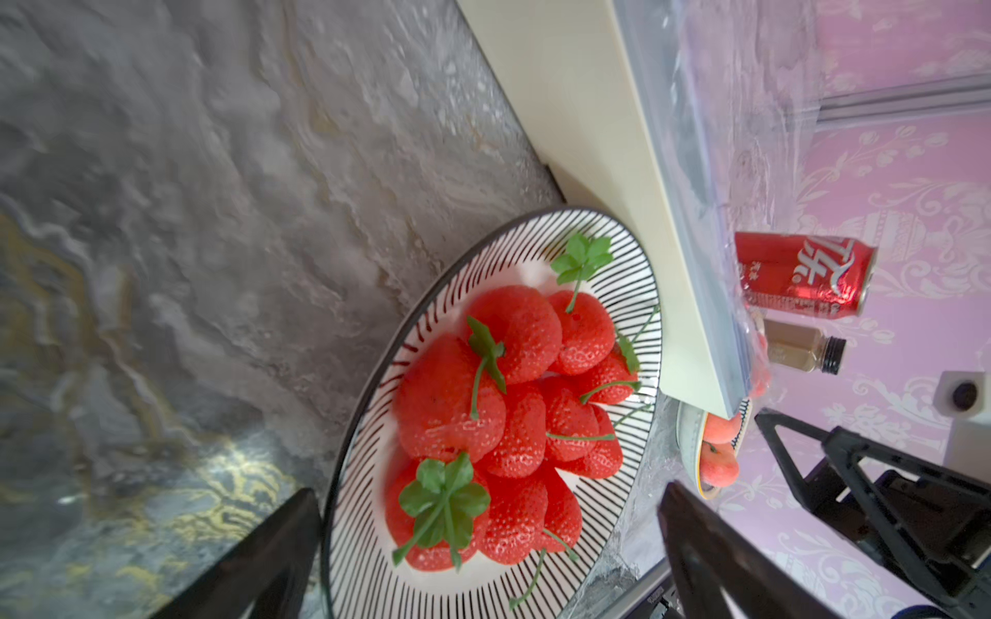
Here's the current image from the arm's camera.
(1) To aim straight at the strawberry plate seen at (369, 587), how far up or down in the gripper's own frame should the gripper travel? I need it in cm. Answer in JSON. Positive means up.
Solution: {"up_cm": -5}
(2) If I wanted my jaws lined up with the strawberry plate seen at (369, 587), how far would I slide sideways? I need it in cm. Answer in JSON. Count right as positive.
Solution: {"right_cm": -4}
